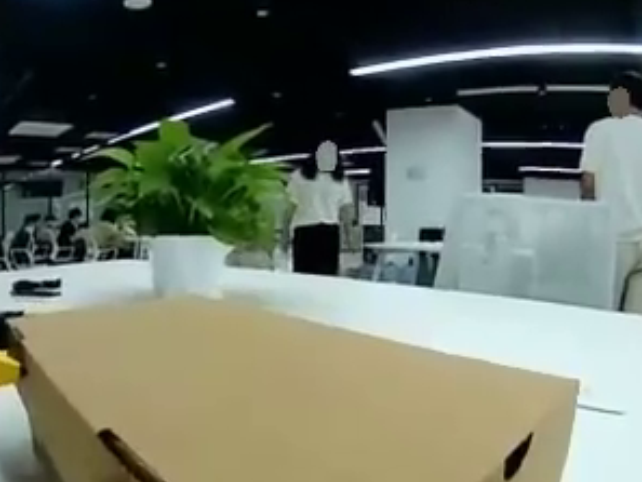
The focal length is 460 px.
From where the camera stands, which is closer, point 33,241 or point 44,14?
point 44,14

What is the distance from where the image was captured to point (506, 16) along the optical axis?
2.991m

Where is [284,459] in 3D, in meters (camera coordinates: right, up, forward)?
(-0.008, -0.053, 0.101)

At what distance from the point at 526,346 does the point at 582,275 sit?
1.632ft

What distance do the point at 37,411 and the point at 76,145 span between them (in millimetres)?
6060

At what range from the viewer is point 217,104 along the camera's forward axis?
5186 mm

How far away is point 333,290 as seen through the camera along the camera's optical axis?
3.366 ft

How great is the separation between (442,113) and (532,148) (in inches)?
52.39

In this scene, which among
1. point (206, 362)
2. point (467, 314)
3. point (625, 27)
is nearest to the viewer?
point (206, 362)

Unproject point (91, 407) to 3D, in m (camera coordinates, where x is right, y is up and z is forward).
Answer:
(-0.072, -0.051, 0.123)

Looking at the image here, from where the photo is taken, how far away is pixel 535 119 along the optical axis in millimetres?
5384

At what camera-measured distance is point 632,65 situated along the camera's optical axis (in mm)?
3453

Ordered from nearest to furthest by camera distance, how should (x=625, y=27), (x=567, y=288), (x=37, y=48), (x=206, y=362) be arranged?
(x=206, y=362), (x=567, y=288), (x=625, y=27), (x=37, y=48)

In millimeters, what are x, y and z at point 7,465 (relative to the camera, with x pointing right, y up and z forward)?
(-204, -141, 217)

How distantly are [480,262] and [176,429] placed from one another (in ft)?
3.526

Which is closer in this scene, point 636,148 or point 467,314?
point 467,314

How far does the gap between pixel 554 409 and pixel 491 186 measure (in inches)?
242.99

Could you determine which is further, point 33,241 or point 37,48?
point 33,241

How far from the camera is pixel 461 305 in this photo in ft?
2.849

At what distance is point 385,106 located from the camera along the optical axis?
5.511 metres

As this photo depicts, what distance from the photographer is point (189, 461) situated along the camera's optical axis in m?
0.097

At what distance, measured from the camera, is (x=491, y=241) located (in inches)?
42.91

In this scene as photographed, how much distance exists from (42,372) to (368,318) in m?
0.616
